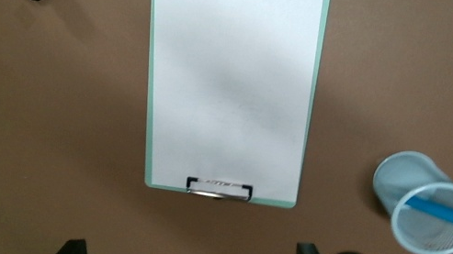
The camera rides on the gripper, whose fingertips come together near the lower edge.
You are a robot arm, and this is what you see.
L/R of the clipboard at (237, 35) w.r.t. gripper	Right.
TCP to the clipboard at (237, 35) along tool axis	0.308 metres.
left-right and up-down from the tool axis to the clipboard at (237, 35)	Right 0.038 metres, then up 0.136 metres.
